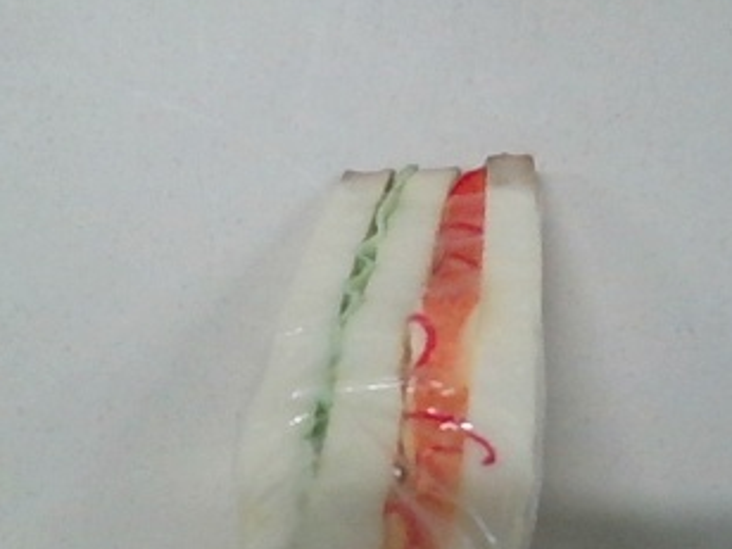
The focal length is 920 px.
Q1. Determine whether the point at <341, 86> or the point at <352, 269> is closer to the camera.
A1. Looking at the point at <341, 86> and the point at <352, 269>, what sits nearer the lens is the point at <352, 269>.

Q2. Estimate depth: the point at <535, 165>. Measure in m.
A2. Looking through the camera, the point at <535, 165> is about 0.222m away.

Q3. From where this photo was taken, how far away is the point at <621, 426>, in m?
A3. From the viewpoint of this photo, the point at <621, 426> is 0.216m away.

